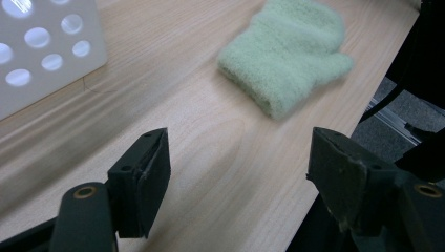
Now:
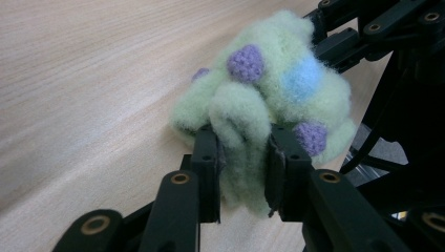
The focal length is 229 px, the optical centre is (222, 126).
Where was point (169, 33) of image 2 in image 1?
[215, 13]
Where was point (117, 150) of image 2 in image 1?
[192, 88]
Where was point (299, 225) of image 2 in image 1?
hidden
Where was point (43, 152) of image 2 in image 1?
[151, 89]
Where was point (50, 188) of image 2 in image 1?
[158, 108]
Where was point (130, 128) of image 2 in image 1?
[199, 75]
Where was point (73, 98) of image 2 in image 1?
[161, 58]
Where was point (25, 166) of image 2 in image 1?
[143, 96]
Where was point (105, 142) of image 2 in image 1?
[185, 83]
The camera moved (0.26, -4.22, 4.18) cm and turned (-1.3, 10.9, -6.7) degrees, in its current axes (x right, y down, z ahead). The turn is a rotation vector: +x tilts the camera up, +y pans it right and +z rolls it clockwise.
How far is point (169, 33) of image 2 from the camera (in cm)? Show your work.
Match in image 1: (215, 13)
Lens distortion: small
Corrected for the turn = (215, 13) rotated by (1.3, -10.9, 6.7) degrees = (185, 2)
Parallax in y = 2 − 33 = -31 px
Pixels from centre = 2 − 126 = -124 px
Depth = (focal length × move down − pixels from centre × move ahead) / parallax = (229 × (-4.22) − (-124) × 4.18) / (-31) = (-966.38 − (-518.32)) / (-31) = -448.06 / (-31) = 14.5 cm
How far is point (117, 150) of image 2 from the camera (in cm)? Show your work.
Match in image 1: (192, 88)
Lens distortion: small
Corrected for the turn = (192, 88) rotated by (1.3, -10.9, 6.7) degrees = (151, 75)
Parallax in y = 75 − 150 = -75 px
Pixels from centre = 75 − 126 = -51 px
Depth = (focal length × move down − pixels from centre × move ahead) / parallax = (229 × (-4.22) − (-51) × 4.18) / (-75) = (-966.38 − (-213.18)) / (-75) = -753.2 / (-75) = 10.0 cm
